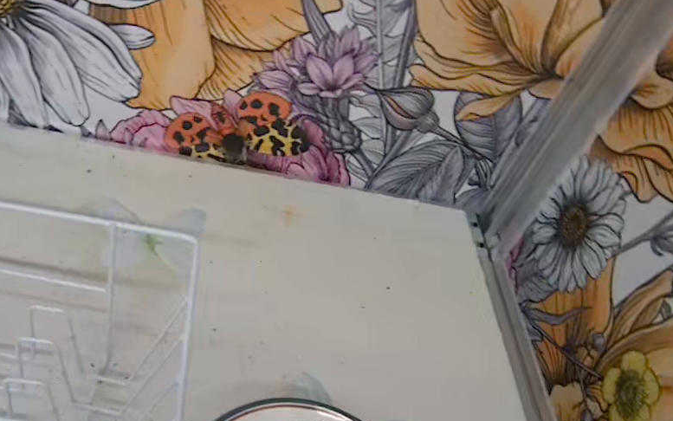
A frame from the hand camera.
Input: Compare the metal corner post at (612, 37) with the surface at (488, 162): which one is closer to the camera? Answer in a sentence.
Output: The metal corner post at (612, 37) is nearer the lens.
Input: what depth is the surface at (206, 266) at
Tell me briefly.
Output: Approximately 50.7 centimetres.
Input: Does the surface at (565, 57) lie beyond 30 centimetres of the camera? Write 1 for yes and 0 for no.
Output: 1
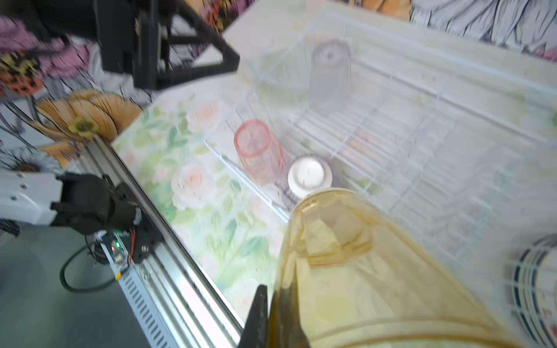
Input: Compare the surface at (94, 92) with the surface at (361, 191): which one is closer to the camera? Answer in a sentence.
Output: The surface at (361, 191) is nearer the lens.
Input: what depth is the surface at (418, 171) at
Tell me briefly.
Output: Approximately 34.2 centimetres.
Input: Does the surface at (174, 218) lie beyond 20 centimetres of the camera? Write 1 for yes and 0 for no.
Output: 1
